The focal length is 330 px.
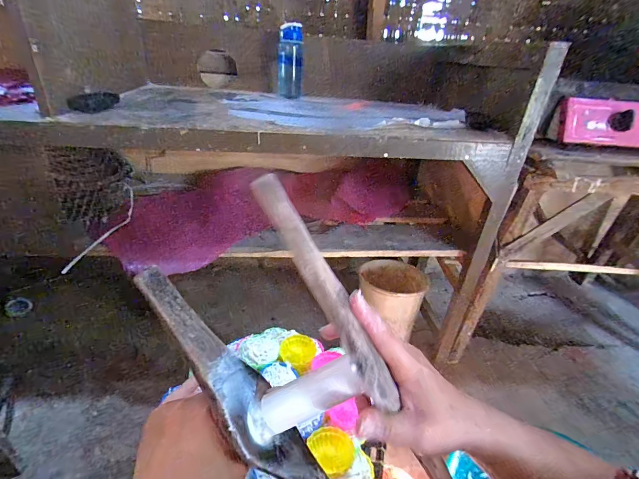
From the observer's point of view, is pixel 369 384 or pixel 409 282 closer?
pixel 369 384

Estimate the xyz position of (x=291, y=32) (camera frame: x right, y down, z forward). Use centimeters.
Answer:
(-7.9, -58.5, 93.0)

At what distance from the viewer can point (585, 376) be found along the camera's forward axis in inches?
41.21

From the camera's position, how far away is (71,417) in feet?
2.925

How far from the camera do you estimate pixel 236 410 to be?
0.248 metres

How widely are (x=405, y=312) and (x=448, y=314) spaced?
5.01 inches

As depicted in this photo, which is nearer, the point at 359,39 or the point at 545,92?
the point at 545,92

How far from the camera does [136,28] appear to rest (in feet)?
3.656

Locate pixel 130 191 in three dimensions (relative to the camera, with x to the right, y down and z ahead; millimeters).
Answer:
(-498, -126, 870)

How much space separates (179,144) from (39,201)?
375mm

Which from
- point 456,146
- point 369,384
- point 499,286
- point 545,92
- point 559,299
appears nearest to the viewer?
point 369,384

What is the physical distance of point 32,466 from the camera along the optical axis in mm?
779

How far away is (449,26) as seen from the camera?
1.152m

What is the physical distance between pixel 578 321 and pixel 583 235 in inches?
17.71

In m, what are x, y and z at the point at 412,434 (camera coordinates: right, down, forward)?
(0.065, 0.137, 0.231)

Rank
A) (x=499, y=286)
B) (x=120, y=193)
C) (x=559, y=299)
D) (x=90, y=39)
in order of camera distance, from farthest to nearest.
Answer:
(x=499, y=286)
(x=559, y=299)
(x=90, y=39)
(x=120, y=193)

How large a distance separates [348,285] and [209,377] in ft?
3.008

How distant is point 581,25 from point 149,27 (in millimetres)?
1455

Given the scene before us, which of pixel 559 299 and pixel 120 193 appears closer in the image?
pixel 120 193

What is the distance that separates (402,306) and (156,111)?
83.8 cm

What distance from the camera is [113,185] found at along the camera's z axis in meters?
0.836

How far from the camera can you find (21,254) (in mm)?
722

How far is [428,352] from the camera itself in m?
1.083
